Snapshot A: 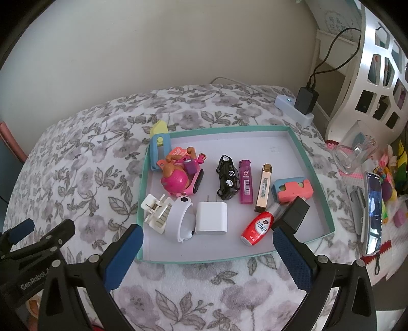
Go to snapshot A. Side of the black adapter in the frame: right.
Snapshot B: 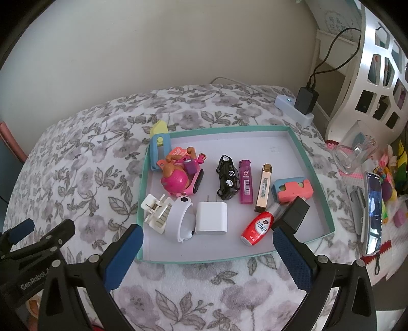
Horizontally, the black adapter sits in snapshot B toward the right.
